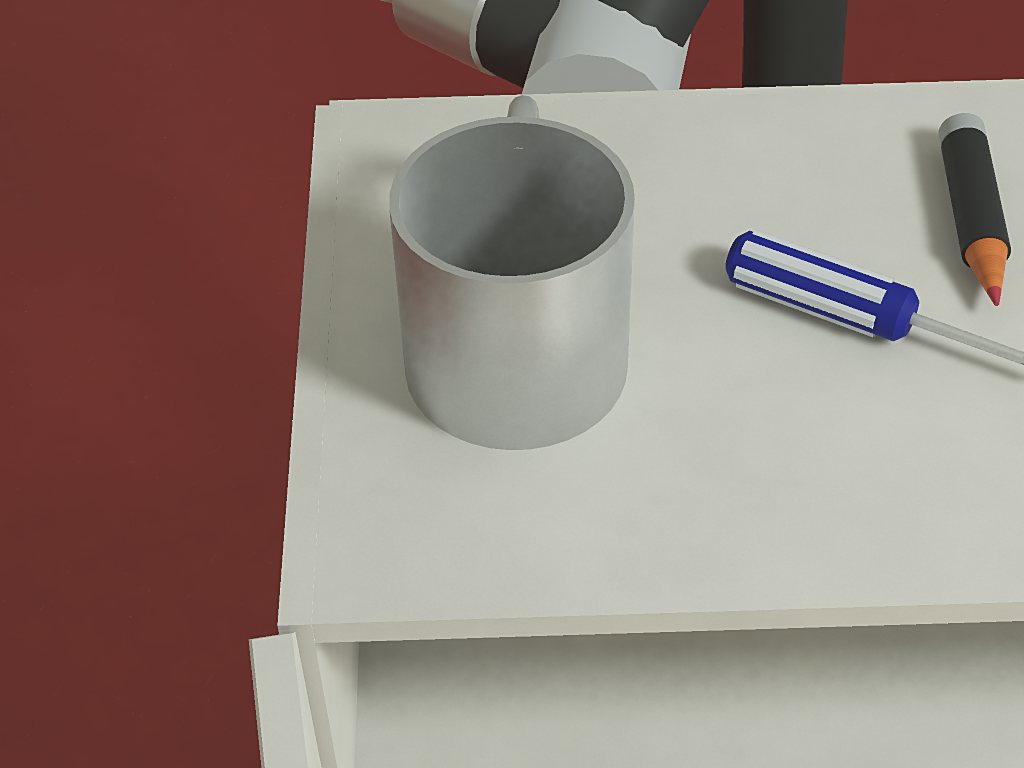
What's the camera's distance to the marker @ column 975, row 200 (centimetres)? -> 64.0 centimeters
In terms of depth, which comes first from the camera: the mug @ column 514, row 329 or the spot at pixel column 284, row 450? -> The mug @ column 514, row 329
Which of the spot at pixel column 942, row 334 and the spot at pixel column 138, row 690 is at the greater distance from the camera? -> The spot at pixel column 138, row 690
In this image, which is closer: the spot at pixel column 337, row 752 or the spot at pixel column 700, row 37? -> The spot at pixel column 337, row 752
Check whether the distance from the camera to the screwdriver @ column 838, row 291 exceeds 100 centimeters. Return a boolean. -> False
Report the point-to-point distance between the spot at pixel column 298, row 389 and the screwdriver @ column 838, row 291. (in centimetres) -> 18.4 centimeters
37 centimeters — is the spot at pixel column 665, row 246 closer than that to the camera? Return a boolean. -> False
